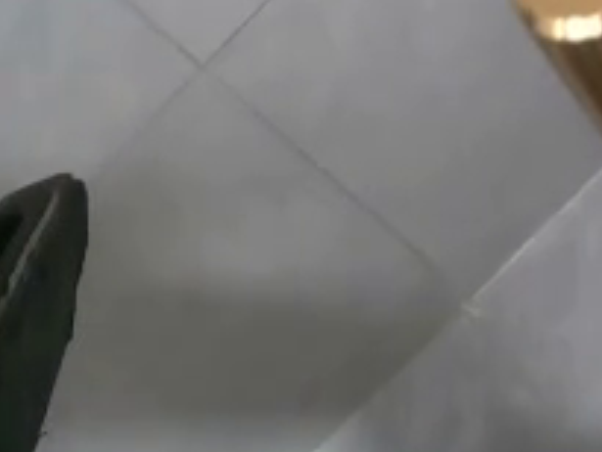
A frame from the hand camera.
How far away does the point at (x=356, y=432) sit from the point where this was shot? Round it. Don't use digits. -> Thirty-six inches.
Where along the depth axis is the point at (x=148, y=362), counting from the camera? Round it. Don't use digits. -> Thirty-one inches.
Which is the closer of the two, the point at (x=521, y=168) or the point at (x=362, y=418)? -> The point at (x=521, y=168).
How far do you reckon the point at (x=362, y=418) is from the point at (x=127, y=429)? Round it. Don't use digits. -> Nine inches.
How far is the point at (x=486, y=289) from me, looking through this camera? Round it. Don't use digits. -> Thirty-four inches.
